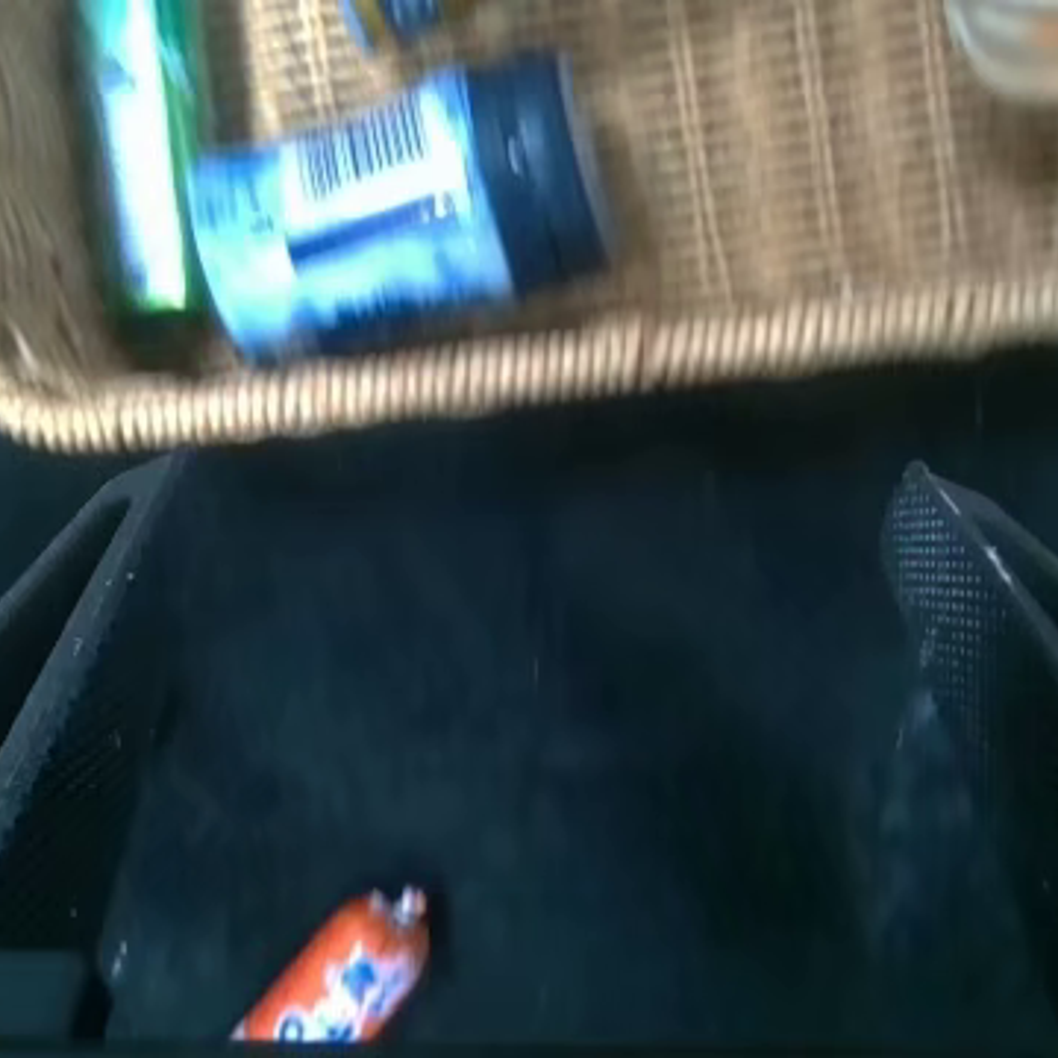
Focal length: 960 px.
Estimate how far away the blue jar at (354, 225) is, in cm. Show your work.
Physical size ~ 7.9 cm
Edges: (206, 275), (588, 148)
Size in the image = sqrt((588 - 206)**2 + (275 - 148)**2) = 403 px
Distance = focal length * physical size / size in the image = 960 * 7.9 / 403 = 18.8 cm
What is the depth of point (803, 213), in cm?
22.8
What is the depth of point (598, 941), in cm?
25.4
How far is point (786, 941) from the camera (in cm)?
24.9
